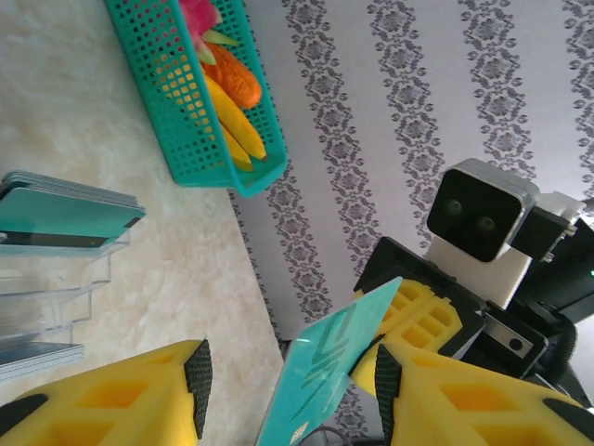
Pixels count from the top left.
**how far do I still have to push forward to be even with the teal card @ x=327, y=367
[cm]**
About 2.4 centimetres.

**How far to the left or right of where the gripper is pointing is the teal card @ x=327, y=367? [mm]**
12 millimetres right.

